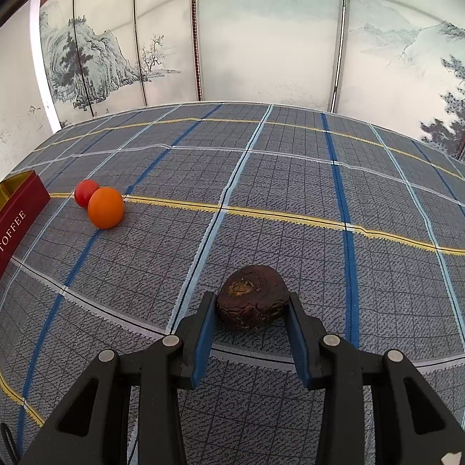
### which is nearer, the dark brown fruit at x=252, y=297 or the red fruit at x=87, y=187
the dark brown fruit

### To grasp the dark brown fruit at x=252, y=297, what opening width is needed?
about 0.04 metres

### Could you work out the distance between the red fruit at x=87, y=187 and the orange fruit at x=105, y=209?
about 0.06 metres

